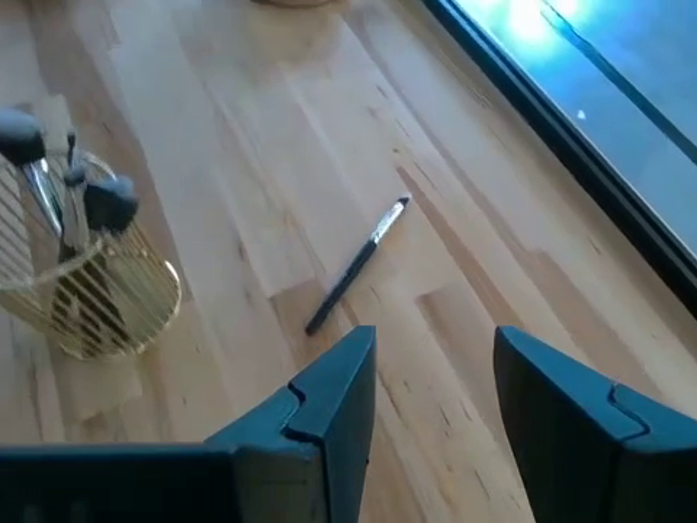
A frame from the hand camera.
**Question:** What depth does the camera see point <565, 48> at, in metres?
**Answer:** It's roughly 1.917 m from the lens.

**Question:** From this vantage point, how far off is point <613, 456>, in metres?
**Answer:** Roughly 0.057 m.

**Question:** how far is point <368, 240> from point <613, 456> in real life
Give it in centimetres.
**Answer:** Straight line: 30.1 cm.

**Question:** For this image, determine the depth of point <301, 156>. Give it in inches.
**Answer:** Roughly 15.6 in.

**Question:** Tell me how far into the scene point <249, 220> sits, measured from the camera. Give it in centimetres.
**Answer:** 36.2 cm, roughly.

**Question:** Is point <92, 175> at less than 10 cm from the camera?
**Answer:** No

